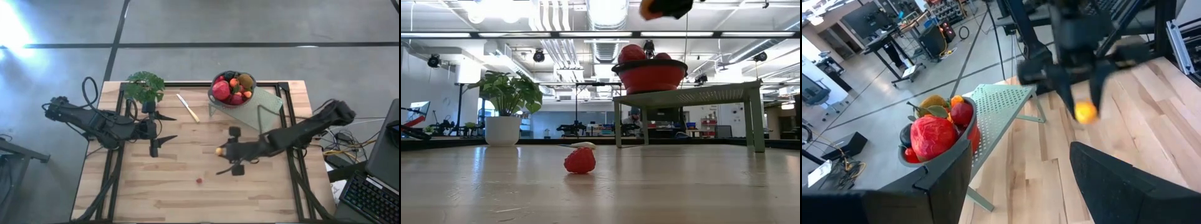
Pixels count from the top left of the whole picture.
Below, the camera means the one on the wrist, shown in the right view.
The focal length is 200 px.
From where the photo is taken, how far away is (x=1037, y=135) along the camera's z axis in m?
0.60

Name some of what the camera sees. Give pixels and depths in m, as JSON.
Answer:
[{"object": "green stand", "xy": [1001, 115], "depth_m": 0.512}, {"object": "orange berry", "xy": [1085, 112], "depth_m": 0.285}]

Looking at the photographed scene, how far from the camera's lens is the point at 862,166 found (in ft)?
8.63

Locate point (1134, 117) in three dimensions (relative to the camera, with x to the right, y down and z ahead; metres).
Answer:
(0.327, 0.009, 0.501)

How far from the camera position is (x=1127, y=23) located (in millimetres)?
545

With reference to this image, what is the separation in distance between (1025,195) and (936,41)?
4612mm

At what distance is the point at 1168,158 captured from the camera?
401mm

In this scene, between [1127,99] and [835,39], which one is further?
[835,39]

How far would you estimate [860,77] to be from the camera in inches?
209.85

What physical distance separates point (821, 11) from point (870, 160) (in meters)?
4.26

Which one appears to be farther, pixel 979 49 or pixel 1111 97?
pixel 979 49

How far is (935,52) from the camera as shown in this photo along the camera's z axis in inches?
174.14

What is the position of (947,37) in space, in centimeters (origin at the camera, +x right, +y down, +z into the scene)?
(-136.0, -184.5, 486.0)

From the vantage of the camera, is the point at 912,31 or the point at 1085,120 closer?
the point at 1085,120

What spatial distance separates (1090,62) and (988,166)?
0.41 m

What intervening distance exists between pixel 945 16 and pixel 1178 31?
534.2 centimetres

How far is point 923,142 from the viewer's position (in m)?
0.35

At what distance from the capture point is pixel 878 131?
125.90 inches
